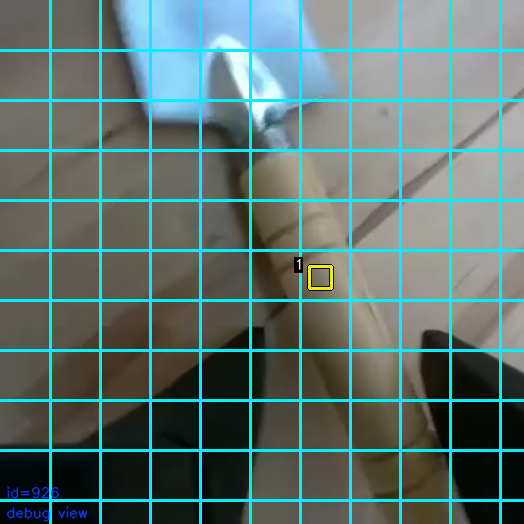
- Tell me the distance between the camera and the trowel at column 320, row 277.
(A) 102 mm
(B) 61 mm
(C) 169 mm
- (A) 102 mm
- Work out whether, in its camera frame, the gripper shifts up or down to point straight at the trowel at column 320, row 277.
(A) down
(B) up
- (B) up
